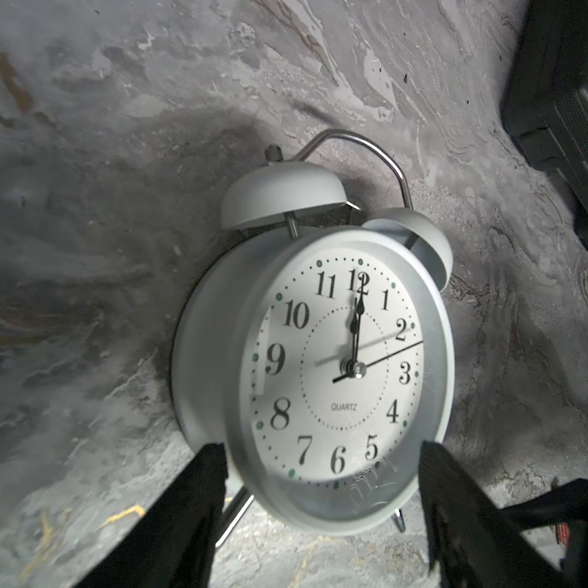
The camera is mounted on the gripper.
How far apart sideways are the gripper tips and the alarm located at [334, 356], and in what direction? -> Right: 0.003 m.
0.02 m forward along the gripper axis — would that still leave it short of the alarm located at [334, 356]? Reply YES or NO. -> YES.
